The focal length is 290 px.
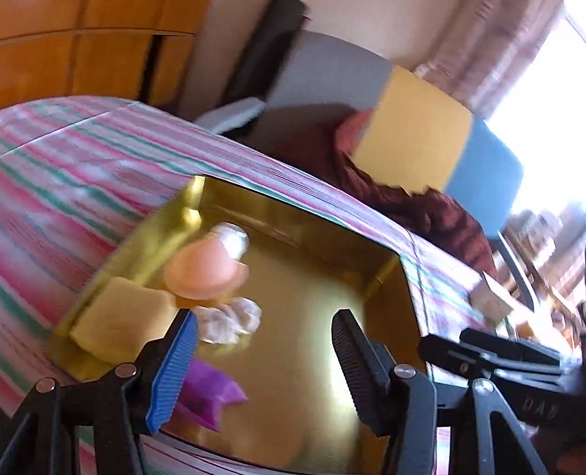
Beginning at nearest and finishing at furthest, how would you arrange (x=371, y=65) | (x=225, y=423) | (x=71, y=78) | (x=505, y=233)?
1. (x=225, y=423)
2. (x=71, y=78)
3. (x=371, y=65)
4. (x=505, y=233)

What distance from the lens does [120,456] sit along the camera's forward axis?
0.126 ft

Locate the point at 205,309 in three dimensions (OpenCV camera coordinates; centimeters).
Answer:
(-7.0, 5.9, 22.1)

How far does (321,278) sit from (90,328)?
25.9 centimetres

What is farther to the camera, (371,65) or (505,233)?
(505,233)

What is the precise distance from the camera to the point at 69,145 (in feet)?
1.143

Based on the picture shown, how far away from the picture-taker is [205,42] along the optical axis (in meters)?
1.129

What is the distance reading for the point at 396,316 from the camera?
309mm

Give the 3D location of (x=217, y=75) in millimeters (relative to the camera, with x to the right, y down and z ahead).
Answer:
(-348, -790, 1206)

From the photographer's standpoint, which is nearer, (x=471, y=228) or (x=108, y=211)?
(x=108, y=211)

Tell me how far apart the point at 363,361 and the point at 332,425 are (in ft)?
0.572

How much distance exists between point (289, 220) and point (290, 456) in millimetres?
266

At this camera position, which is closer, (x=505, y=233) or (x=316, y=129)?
(x=316, y=129)

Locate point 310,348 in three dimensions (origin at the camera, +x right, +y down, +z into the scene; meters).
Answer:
(0.018, 0.107, 0.264)

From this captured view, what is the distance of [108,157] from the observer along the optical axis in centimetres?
36.8

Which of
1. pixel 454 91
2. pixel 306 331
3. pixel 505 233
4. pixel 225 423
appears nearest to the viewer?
pixel 225 423

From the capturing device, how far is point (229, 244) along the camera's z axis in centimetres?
27.0

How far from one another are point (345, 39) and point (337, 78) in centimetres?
32.2

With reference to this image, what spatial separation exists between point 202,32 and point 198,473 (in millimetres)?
1562

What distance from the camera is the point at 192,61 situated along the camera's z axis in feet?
3.881

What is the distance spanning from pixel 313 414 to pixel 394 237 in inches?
15.00

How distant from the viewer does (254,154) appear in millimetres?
551

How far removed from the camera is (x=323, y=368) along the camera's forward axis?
0.251 m
